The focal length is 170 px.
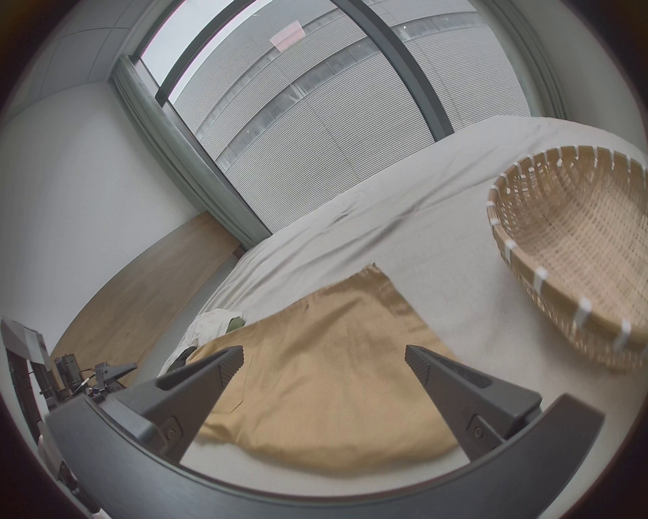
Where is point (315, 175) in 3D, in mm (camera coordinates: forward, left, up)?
(1058, 50, 542)

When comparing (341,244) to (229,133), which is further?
(229,133)

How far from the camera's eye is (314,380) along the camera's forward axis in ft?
0.597

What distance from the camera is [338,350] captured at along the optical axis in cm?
20.3

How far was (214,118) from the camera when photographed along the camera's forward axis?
0.907 metres

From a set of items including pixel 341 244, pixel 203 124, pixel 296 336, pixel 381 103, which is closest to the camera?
pixel 296 336

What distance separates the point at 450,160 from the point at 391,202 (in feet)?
0.889

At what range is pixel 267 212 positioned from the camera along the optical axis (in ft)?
4.119

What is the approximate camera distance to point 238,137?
0.978 m

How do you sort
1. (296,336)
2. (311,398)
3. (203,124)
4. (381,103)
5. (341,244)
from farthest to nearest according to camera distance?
1. (203,124)
2. (381,103)
3. (341,244)
4. (296,336)
5. (311,398)

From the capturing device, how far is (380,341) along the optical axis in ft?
0.587

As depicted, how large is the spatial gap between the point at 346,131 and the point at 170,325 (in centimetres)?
147.2

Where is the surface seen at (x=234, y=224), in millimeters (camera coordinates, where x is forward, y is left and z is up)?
(1212, 664, 268)

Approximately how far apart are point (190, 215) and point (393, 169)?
139.1 cm

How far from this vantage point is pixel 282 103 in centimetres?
83.2

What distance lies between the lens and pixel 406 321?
0.586ft

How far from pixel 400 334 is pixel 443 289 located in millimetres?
73

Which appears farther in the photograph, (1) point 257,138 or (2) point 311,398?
(1) point 257,138

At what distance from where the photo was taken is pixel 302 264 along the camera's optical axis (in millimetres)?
472

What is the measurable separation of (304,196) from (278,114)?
1.849 feet

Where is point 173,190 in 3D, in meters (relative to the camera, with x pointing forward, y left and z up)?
(1.030, 1.149, 0.531)

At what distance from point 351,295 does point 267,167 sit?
1.138 m
